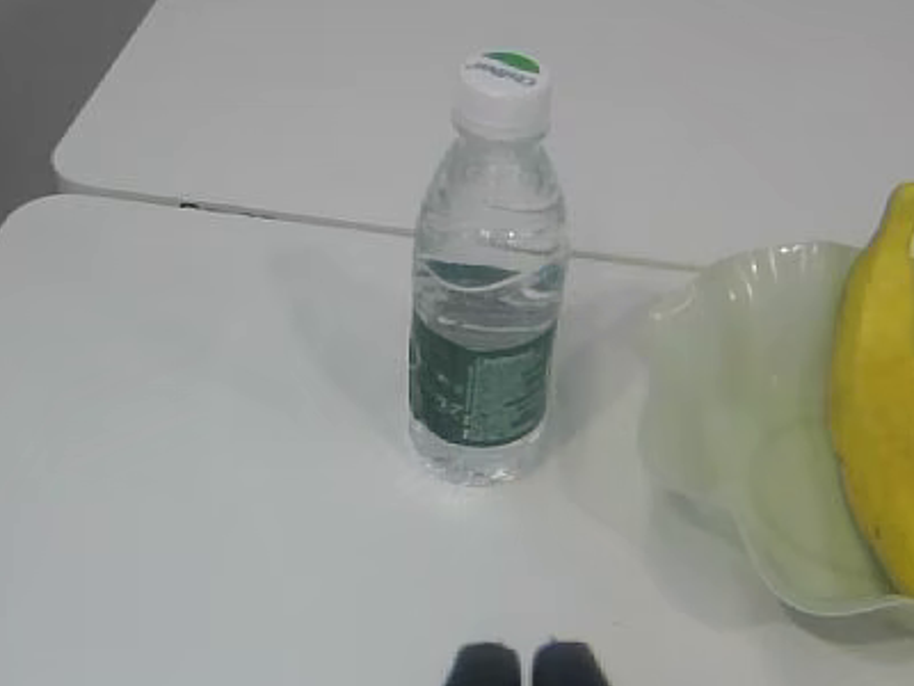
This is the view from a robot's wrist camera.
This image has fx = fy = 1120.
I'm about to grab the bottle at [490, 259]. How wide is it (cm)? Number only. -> 5.4
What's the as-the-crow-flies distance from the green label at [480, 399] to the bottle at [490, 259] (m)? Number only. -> 0.060
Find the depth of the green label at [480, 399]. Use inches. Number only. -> 16.8
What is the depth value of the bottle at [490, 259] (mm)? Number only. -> 392
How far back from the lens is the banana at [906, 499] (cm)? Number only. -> 43.5
